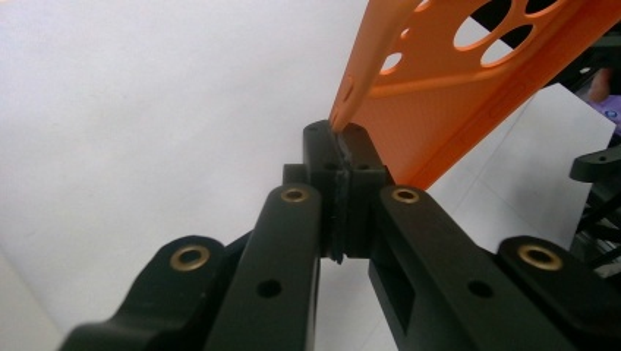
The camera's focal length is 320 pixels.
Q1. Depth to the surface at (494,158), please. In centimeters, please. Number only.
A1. 33.7

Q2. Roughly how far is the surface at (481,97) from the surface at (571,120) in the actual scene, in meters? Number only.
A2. 0.378

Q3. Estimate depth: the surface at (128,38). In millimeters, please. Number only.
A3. 278

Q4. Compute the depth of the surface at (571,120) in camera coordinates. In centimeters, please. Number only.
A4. 41.2

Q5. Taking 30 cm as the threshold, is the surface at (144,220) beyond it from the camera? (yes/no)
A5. No.

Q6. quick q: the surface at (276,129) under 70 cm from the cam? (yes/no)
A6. Yes.

